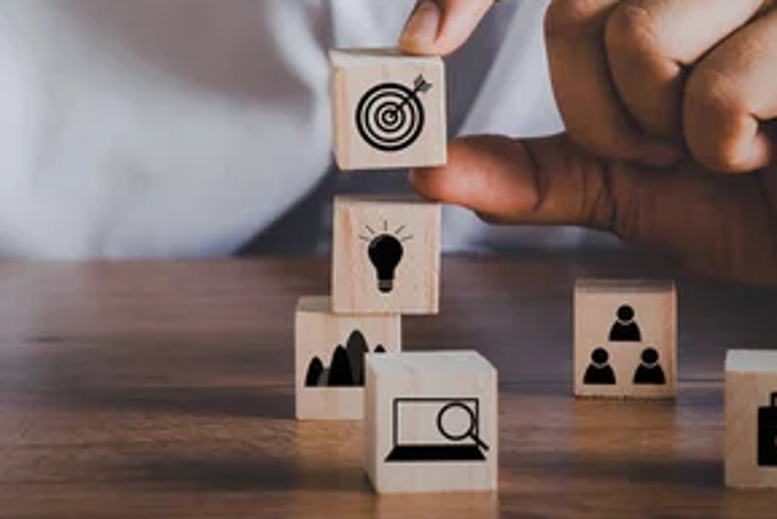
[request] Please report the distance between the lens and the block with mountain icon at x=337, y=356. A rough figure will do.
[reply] 74 cm
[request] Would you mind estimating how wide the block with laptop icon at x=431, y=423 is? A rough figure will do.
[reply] 3 cm
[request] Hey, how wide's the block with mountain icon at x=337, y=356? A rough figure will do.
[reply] 3 cm
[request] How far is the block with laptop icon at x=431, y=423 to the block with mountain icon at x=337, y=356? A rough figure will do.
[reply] 8 cm
